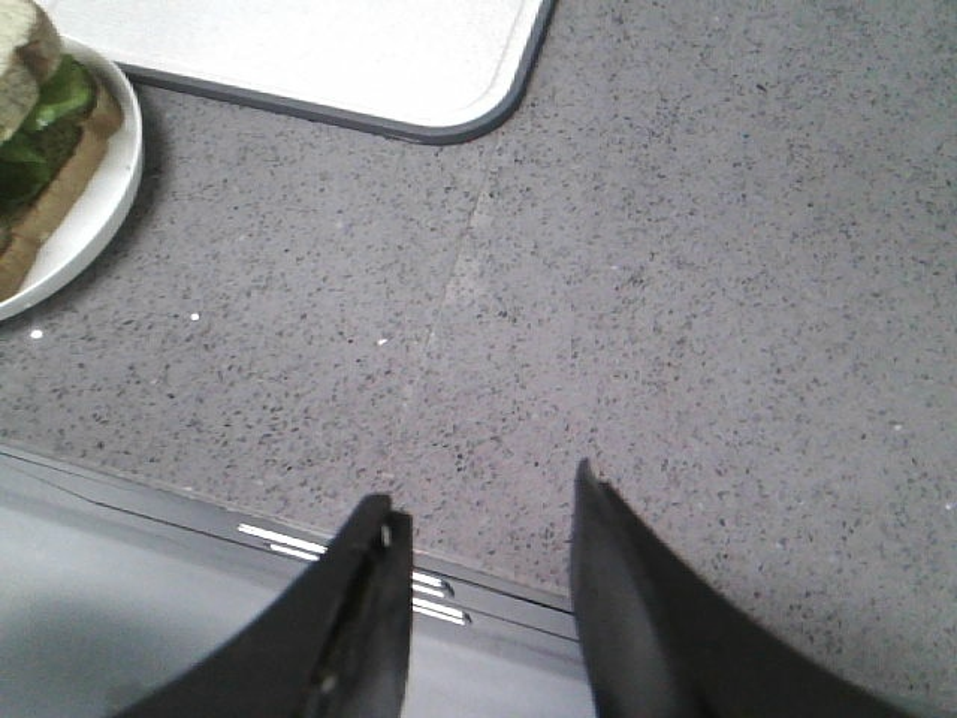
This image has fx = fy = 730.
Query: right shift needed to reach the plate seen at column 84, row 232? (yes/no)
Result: no
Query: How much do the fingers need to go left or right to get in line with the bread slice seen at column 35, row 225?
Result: left by 21.0 cm
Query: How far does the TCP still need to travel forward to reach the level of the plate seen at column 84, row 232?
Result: roughly 25.2 cm
